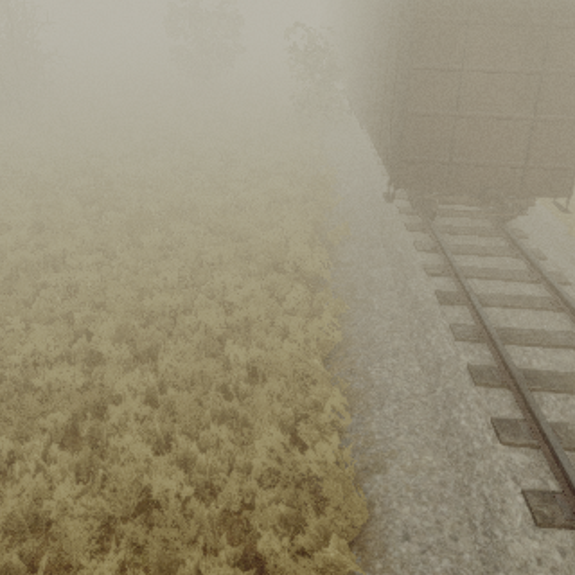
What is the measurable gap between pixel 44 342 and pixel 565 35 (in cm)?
1013

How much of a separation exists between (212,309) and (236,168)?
32.1 ft

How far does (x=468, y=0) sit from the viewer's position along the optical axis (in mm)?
9666

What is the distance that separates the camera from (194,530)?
5.97m

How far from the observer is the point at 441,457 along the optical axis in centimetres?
697

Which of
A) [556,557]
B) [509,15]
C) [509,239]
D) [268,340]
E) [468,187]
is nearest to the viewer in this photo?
[556,557]

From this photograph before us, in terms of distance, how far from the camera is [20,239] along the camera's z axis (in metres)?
11.6

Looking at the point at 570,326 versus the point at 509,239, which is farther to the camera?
the point at 509,239

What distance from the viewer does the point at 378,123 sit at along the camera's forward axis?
13988 mm

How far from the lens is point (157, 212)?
14.4 meters

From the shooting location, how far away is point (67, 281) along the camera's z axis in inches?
412

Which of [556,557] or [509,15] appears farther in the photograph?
[509,15]

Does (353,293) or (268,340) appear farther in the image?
(353,293)

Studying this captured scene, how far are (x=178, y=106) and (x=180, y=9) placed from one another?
20.1ft

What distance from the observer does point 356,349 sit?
8.79 metres

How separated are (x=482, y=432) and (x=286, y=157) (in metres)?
12.4

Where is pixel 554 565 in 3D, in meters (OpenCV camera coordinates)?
(2.32, 2.35, 5.72)

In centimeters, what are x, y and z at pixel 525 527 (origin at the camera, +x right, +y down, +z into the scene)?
(221, 217, 604)

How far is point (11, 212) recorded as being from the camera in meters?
13.0

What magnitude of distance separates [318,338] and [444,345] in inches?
77.8

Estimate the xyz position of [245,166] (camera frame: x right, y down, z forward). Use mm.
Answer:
(-1357, -3936, 17988)

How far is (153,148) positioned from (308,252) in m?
9.67

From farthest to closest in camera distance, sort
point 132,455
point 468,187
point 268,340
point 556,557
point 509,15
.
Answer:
1. point 468,187
2. point 509,15
3. point 268,340
4. point 132,455
5. point 556,557
